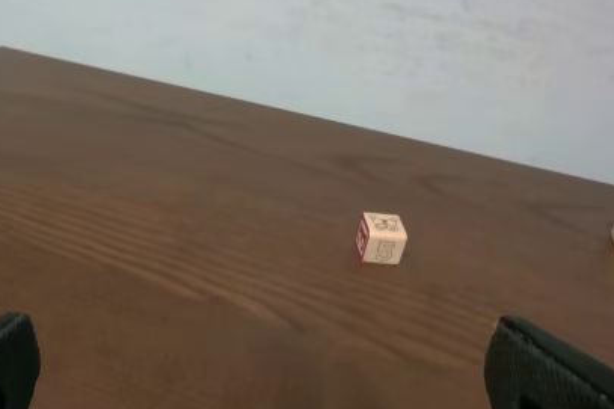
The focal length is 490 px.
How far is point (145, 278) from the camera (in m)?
0.35
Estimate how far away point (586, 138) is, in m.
0.58
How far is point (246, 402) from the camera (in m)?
0.28
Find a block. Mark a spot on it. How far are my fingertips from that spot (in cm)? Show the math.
Where the fingertips would meet: pixel (253, 340), depth ≈ 9.5 cm
Block: pixel (380, 239), depth ≈ 37.9 cm
Ahead = object depth - fingertip depth = 37.9 - 9.5 = 28.4 cm
Right of the fingertips ≈ 9.5 cm
Down from the fingertips ≈ 2.2 cm
Distance = sqrt(ahead^2 + right^2 + down^2) = sqrt(28.4^2 + 9.5^2 + 2.2^2) = 30.0 cm
